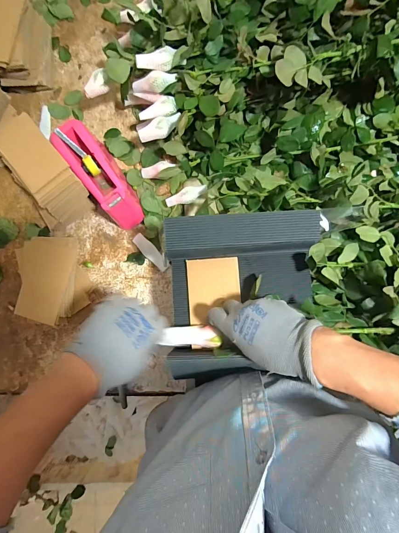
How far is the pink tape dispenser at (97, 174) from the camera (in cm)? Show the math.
Endpoints: (61, 124), (138, 224)
Physical span ≈ 24.0 cm
Apparent span = √((138 - 61)² + (224 - 124)²) = 126 px
Focal length ≈ 290 px
Depth = focal length · physical span / apparent span = 290 · 24.0 / 126 = 55.2 cm
